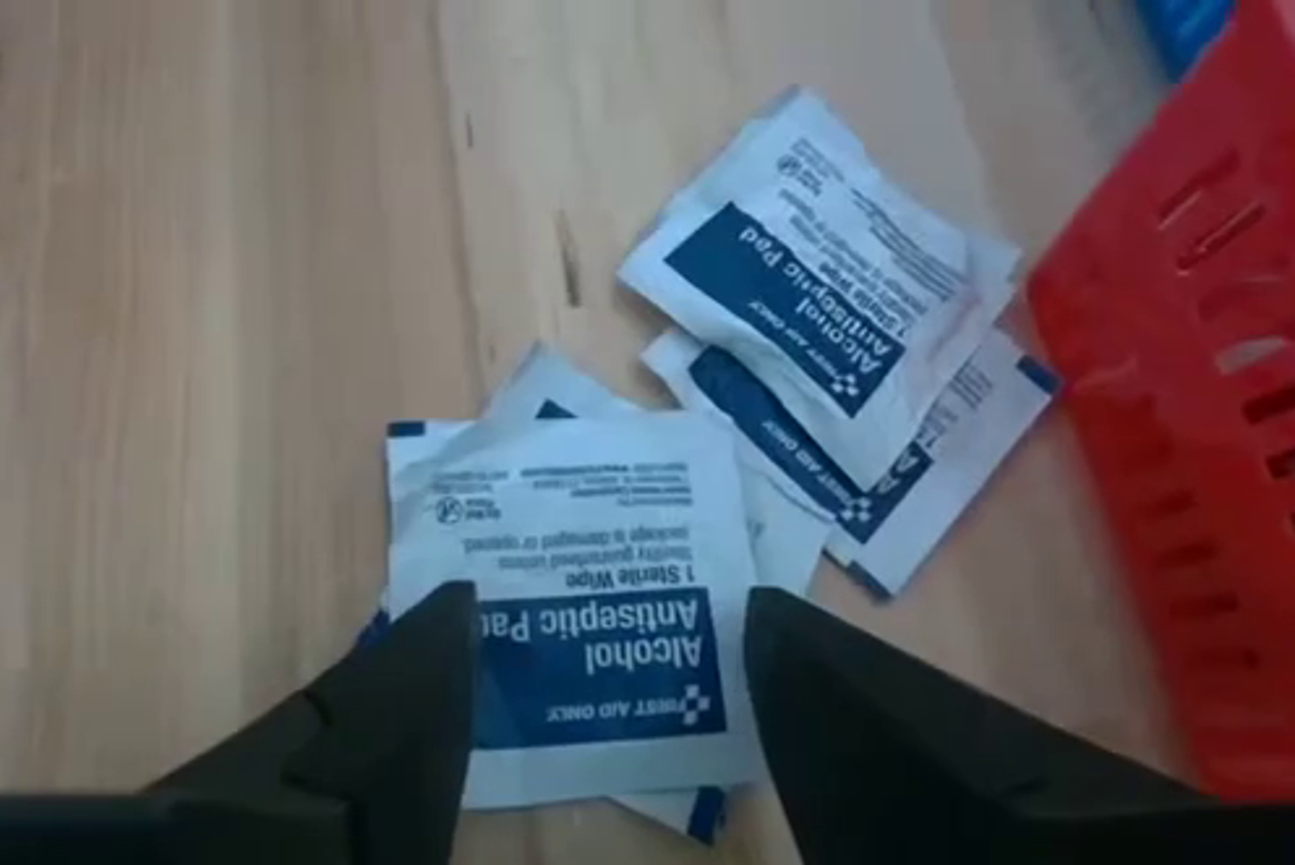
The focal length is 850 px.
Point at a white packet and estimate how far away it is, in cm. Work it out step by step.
Location: (800, 265)
Edges: (694, 179), (950, 377)
Size in the image = √((950 - 694)² + (377 - 179)²) = 324 px
True size ≈ 4.9 cm
Depth = focal length × true size / size in the image = 850 × 4.9 / 324 = 12.9 cm
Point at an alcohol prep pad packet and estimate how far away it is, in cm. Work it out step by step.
Location: (578, 510)
Edges: (560, 422), (583, 795)
Size in the image = √((583 - 560)² + (795 - 422)²) = 374 px
True size ≈ 4.7 cm
Depth = focal length × true size / size in the image = 850 × 4.7 / 374 = 10.7 cm
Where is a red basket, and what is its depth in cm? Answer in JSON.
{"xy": [1199, 275], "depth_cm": 10.7}
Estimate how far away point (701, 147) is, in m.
0.13
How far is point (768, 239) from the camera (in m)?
0.13
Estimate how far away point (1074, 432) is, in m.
0.13
